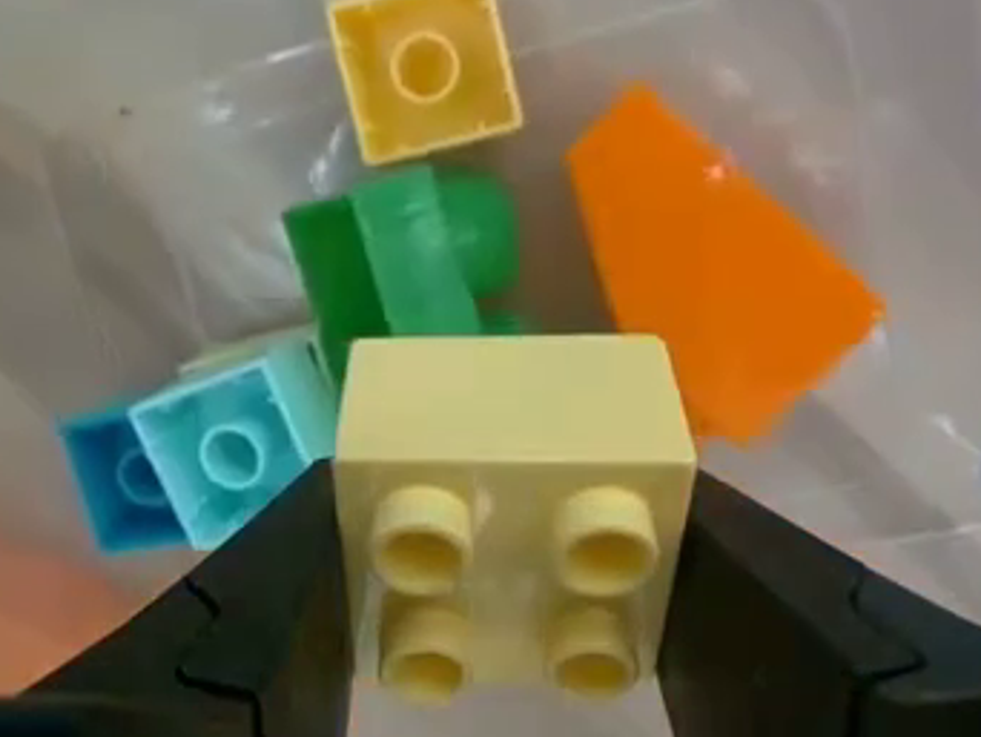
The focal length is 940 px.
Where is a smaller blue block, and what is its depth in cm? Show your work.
Position in the image: (119, 483)
Edge pixels: (95, 414), (144, 549)
Size in the image = √((144 - 95)² + (549 - 414)²) = 144 px
Real size ≈ 3.2 cm
Depth = focal length × real size / size in the image = 940 × 3.2 / 144 = 20.9 cm
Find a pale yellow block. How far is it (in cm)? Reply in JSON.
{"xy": [514, 468], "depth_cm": 8.2}
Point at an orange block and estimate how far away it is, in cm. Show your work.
Position in the image: (724, 279)
Edge pixels: (572, 147), (811, 386)
Size in the image = √((811 - 572)² + (386 - 147)²) = 338 px
Real size ≈ 6.2 cm
Depth = focal length × real size / size in the image = 940 × 6.2 / 338 = 17.2 cm
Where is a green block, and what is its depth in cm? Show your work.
Position in the image: (405, 245)
Edge pixels: (307, 293), (514, 234)
Size in the image = √((514 - 307)² + (293 - 234)²) = 215 px
Real size ≈ 4.2 cm
Depth = focal length × real size / size in the image = 940 × 4.2 / 215 = 18.4 cm
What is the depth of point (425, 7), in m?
0.18
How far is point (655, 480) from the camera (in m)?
0.08
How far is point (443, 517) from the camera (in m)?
0.08
